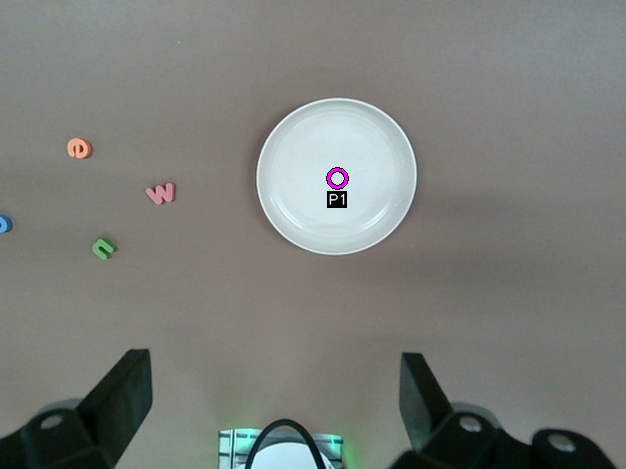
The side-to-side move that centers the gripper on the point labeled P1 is 0.05 m right.
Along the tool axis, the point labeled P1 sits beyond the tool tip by 0.39 m.
